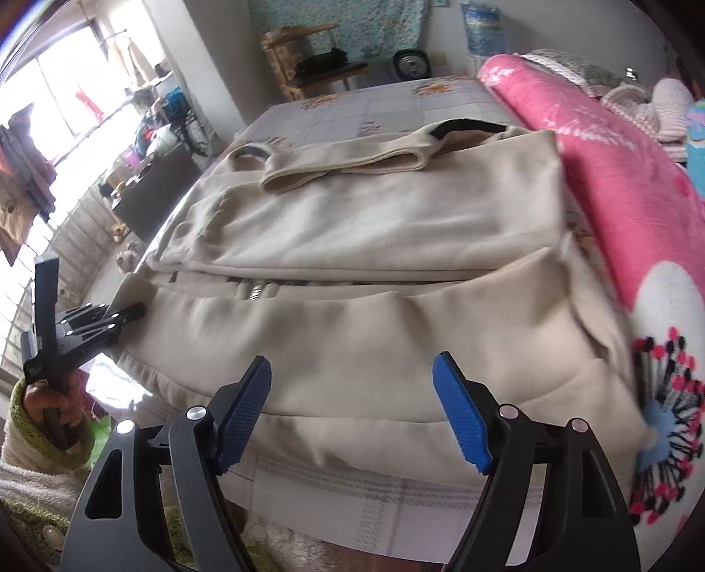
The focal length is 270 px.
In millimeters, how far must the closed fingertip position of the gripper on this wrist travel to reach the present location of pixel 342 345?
37

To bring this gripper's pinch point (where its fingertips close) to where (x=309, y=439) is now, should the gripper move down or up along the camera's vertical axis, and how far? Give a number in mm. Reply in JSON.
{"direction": "down", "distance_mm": 45}

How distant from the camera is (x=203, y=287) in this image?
23.7cm

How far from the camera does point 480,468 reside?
5.9cm

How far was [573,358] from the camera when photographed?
100mm

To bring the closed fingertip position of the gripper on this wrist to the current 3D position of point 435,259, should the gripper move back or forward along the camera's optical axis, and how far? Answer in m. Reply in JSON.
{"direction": "forward", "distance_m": 0.029}

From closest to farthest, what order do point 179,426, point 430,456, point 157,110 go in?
point 179,426, point 430,456, point 157,110

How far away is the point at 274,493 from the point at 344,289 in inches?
5.83

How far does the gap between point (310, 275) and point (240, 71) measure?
1.816 meters

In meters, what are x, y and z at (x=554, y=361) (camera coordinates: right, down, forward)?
(0.107, 0.037, 0.108)

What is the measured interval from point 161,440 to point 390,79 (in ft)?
6.268

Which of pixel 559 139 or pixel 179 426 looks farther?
pixel 559 139

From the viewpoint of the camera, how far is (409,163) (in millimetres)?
227

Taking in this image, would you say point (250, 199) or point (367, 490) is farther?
point (250, 199)

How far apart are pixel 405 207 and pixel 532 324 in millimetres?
129

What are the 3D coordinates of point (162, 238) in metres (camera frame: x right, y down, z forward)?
(-0.245, -0.069, 0.291)

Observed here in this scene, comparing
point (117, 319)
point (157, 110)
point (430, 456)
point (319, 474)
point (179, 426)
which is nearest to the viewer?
point (179, 426)

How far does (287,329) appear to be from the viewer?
0.178 meters

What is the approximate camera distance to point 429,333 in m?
0.153

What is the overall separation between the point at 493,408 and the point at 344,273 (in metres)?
0.131

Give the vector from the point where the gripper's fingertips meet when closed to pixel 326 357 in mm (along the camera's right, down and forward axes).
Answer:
(-15, 4, 35)

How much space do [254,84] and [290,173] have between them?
67.61 inches

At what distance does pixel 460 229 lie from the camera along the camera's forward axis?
0.164 m

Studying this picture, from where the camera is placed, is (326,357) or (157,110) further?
(157,110)

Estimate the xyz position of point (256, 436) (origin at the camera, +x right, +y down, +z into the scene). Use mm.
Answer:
(-55, 87, 138)

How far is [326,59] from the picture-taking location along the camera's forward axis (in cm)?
100.4

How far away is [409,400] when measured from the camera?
5.33 inches
